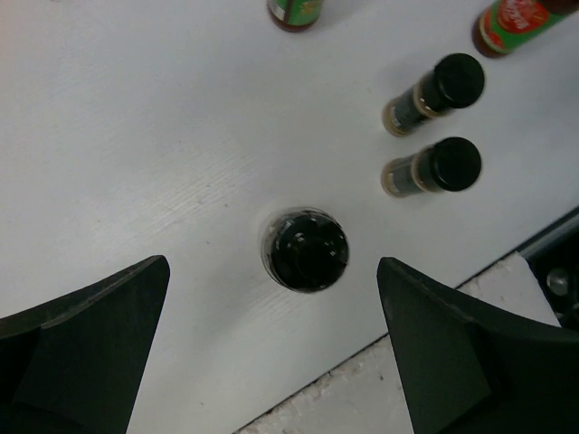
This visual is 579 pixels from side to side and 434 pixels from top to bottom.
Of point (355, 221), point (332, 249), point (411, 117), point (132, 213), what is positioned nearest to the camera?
point (332, 249)

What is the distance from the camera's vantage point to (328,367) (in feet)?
1.153

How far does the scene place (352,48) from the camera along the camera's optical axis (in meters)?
0.349

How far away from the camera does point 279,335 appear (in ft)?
1.132

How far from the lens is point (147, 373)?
13.00 inches

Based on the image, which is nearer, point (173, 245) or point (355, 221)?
point (173, 245)

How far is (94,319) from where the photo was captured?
3.66 inches

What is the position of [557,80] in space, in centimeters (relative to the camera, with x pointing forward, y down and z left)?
(37.7, -15.3, -29.3)

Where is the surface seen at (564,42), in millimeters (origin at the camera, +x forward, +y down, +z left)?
(377, -195, -300)

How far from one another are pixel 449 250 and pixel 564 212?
0.141 meters

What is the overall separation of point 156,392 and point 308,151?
0.273m

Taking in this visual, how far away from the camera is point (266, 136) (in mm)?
341

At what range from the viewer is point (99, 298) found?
97mm

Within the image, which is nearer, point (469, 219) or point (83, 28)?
point (83, 28)

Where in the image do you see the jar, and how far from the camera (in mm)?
(305, 250), 213 mm

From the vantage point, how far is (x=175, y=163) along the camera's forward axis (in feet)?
1.085

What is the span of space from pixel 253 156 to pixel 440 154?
0.546ft

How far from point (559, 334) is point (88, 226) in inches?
13.65
